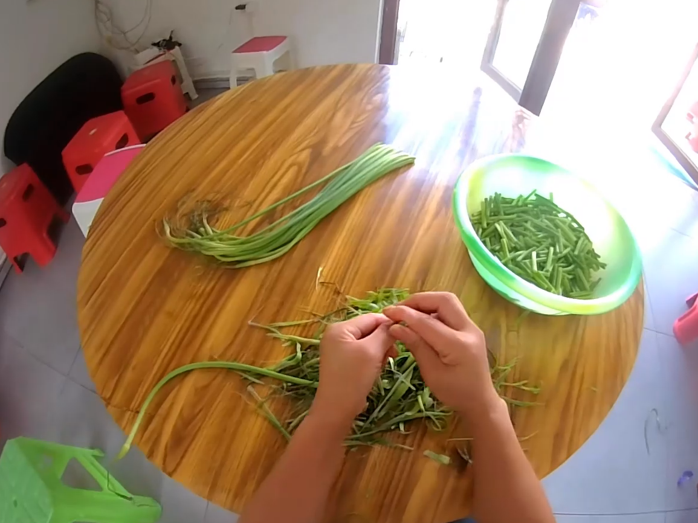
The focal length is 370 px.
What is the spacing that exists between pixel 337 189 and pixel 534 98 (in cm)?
206.5

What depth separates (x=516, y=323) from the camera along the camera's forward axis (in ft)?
1.521

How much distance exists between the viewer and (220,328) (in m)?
0.473

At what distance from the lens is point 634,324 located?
454mm

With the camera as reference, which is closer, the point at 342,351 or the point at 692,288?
the point at 342,351

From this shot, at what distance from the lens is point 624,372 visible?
0.406 meters

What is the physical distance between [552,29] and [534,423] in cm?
224.5

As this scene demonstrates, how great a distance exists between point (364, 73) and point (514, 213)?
0.603 metres

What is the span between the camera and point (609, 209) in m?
0.476

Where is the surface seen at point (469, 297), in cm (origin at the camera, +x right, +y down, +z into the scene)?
(16.5, 4.8, 49.0)

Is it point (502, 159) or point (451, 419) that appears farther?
point (502, 159)

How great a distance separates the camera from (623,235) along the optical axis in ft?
1.478

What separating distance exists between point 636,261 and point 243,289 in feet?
1.845

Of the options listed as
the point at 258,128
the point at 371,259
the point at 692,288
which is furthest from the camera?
the point at 692,288

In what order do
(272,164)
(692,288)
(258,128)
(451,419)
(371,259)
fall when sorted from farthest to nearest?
(692,288), (258,128), (272,164), (371,259), (451,419)

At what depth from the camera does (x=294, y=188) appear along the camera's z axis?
633 millimetres

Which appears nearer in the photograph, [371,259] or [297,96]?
[371,259]

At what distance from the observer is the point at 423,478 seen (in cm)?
35.1

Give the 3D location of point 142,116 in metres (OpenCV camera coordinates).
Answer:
(-1.038, -0.735, 1.531)

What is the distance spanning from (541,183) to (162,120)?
175.1 centimetres

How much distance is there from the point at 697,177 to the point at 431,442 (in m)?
3.348

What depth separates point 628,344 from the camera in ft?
1.429

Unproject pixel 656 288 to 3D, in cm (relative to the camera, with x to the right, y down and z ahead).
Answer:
(156.0, 8.5, 141.9)
